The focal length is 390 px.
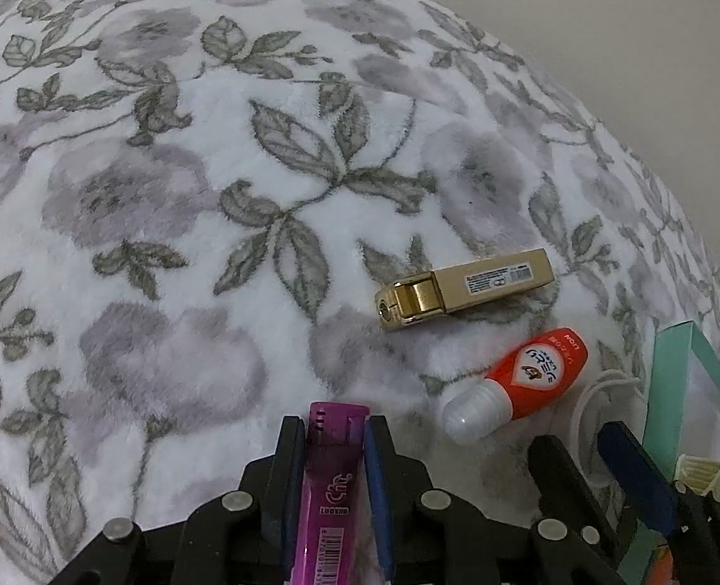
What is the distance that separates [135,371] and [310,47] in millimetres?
191

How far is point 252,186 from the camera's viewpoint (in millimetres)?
147

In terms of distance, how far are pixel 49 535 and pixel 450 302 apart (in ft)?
0.550

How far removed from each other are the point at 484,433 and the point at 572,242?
0.127m

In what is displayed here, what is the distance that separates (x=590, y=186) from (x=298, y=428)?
24.2cm

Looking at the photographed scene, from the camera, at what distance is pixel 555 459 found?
12.0 cm

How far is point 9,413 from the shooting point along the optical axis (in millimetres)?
89

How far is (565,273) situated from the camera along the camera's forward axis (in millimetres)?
186

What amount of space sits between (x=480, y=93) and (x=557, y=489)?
22.4 cm

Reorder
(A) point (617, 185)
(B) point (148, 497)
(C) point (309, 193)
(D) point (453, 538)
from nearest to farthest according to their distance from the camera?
(D) point (453, 538) < (B) point (148, 497) < (C) point (309, 193) < (A) point (617, 185)

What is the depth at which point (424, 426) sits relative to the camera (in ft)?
0.447

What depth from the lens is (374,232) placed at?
15.7 cm

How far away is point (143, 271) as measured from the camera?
0.123m

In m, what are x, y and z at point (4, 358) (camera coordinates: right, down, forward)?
(-0.128, 0.020, 0.094)

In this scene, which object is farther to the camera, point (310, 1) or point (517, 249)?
point (310, 1)

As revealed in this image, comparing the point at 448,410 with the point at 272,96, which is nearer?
the point at 448,410

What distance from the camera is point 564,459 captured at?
11.7 centimetres

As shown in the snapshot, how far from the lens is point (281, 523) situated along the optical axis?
0.225ft

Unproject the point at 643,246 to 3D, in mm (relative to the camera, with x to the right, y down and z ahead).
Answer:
(211, -40, 230)

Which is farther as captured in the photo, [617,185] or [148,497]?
[617,185]

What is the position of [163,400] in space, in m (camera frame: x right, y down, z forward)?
(-0.064, 0.035, 0.112)

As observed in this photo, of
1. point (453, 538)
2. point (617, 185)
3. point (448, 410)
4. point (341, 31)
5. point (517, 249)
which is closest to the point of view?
point (453, 538)

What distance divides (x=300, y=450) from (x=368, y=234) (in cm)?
9.0
